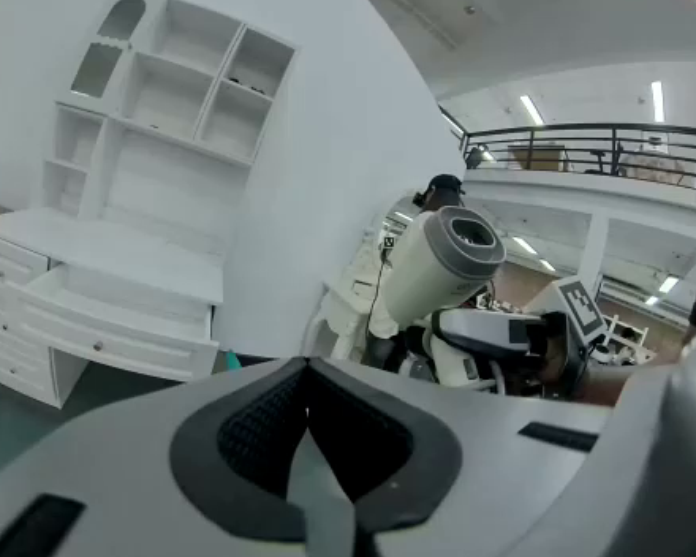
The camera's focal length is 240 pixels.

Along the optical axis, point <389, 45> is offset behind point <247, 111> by 26.1 centimetres.
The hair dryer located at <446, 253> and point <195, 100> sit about 138.8 centimetres from each other.
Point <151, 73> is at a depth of 66.1 centimetres.
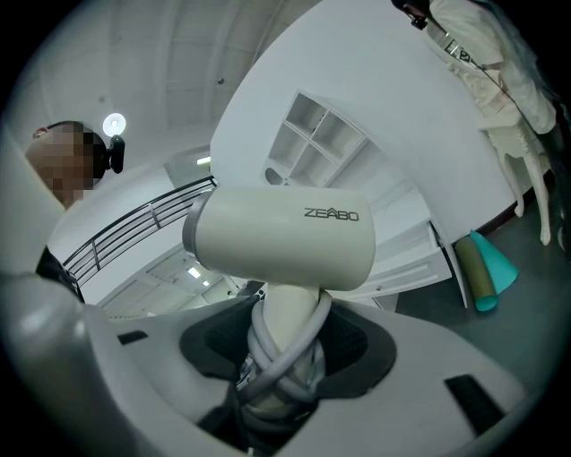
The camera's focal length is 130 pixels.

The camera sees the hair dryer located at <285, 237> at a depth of 7.9 centimetres.
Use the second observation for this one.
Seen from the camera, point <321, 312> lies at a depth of 7.8 centimetres.
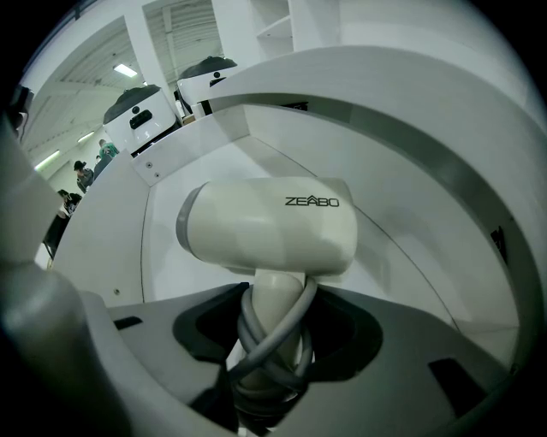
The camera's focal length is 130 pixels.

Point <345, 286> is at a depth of 10.7 centimetres.
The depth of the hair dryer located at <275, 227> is 7.9 centimetres.
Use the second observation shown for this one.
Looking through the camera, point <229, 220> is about 8.3 centimetres away.
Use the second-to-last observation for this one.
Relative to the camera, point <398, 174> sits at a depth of 82.9 centimetres.
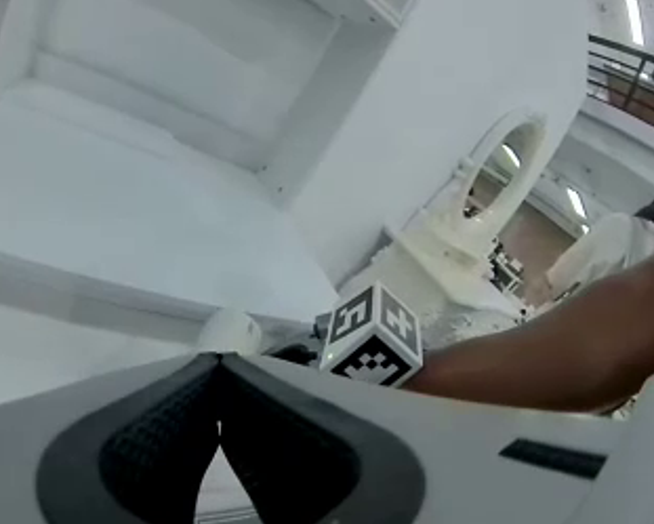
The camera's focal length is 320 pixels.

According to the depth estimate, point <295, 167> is 80.0 centimetres from the camera.
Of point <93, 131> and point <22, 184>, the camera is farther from point <93, 131>.
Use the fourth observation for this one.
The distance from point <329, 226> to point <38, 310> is 105.6 centimetres.
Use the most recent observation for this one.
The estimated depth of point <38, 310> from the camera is 30.8 centimetres.
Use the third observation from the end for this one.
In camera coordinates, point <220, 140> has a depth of 217.0 centimetres.
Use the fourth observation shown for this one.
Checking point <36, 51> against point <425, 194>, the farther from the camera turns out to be point <425, 194>.
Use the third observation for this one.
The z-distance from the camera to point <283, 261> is 8.1 centimetres.
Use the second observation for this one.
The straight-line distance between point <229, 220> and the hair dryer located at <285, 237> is 3.7 centimetres.
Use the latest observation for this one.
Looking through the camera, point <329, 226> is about 127.0 centimetres away.
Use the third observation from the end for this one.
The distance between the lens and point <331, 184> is 127.6 centimetres.
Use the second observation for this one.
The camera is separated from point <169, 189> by 263.8 centimetres.
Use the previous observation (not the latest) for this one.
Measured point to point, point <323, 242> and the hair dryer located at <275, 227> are 3.1 centimetres apart.
